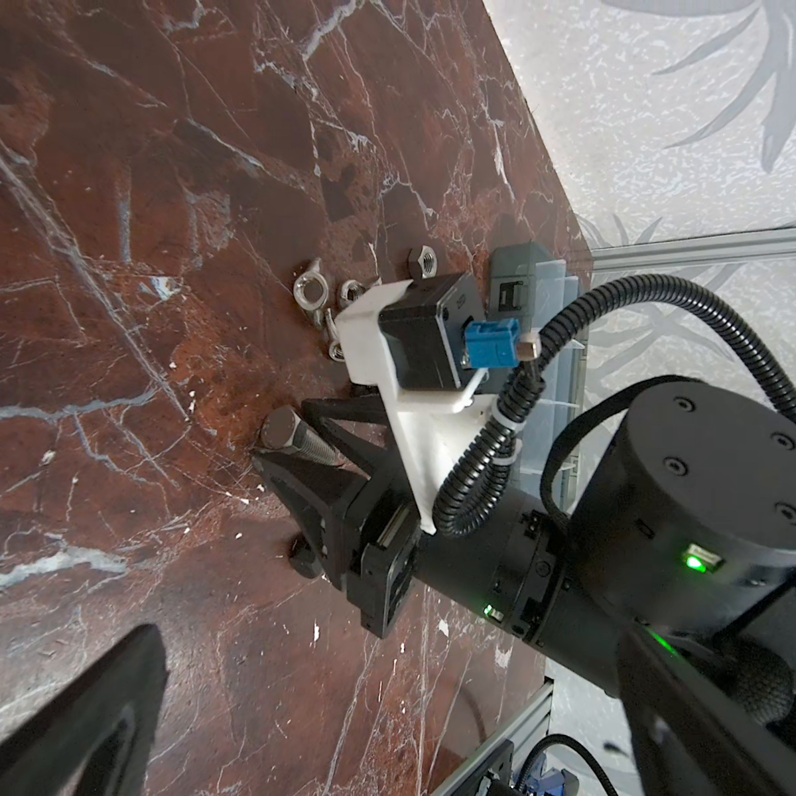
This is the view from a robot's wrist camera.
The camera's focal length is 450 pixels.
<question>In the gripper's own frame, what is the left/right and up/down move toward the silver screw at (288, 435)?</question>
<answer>54 mm left, 36 mm down</answer>
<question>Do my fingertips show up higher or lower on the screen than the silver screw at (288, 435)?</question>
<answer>lower</answer>
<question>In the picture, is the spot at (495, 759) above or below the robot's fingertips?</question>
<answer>below</answer>
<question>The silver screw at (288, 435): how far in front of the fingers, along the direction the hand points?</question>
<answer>143 mm</answer>
